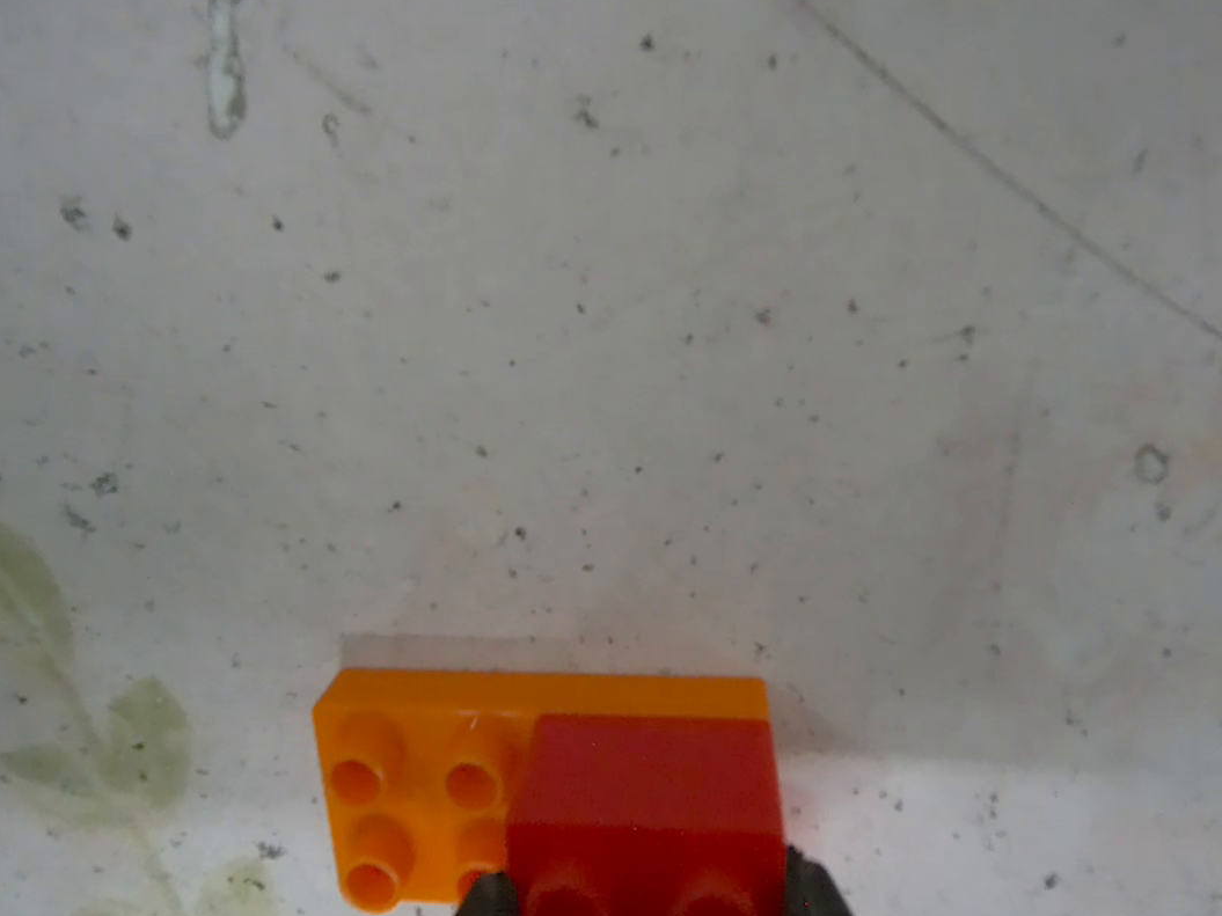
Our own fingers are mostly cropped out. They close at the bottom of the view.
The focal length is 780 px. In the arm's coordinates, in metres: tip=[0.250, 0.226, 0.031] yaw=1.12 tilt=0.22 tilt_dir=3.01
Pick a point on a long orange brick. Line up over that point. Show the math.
Long orange brick: at (414, 788)
Spot straight below the gripper: (642, 913)
Error right in the image ≈ -0.033 m
Error up in the image ≈ 0.005 m
Image right, in the arm's axes = (cos(yaw), sin(yaw)) = (cos(1.12), sin(1.12)) = (0.436, 0.900)
Image up, in the arm's axes = (-sin(yaw), cos(yaw)) = (-0.900, 0.436)
Move = error right × image right + error up × image up = -0.033 × (0.436, 0.900) + 0.005 × (-0.900, 0.436) = (-0.019, -0.028) m
Goal = tip + move = (0.250, 0.226) + (-0.019, -0.028) = (0.231, 0.198) m
Distance to move = √((-0.019)² + (-0.028)²) = 0.034 m
Lined up to begin with (within 0.02 m)? 0.034 ≥ 0.02, so no
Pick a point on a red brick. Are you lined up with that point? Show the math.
Red brick: at (643, 801)
Spot straight below the gripper: (642, 913)
Error right in the image ≈ 0.000 m
Error up in the image ≈ 0.016 m
Image right, in the arm's axes = (cos(yaw), sin(yaw)) = (cos(1.12), sin(1.12)) = (0.436, 0.900)
Image up, in the arm's axes = (-sin(yaw), cos(yaw)) = (-0.900, 0.436)
Move = error right × image right + error up × image up = 0.000 × (0.436, 0.900) + 0.016 × (-0.900, 0.436) = (-0.014, 0.007) m
Goal = tip + move = (0.250, 0.226) + (-0.014, 0.007) = (0.236, 0.233) m
Distance to move = √((-0.014)² + 0.007²) = 0.016 m
Lined up (within 0.02 m)? 0.016 < 0.02, so yes
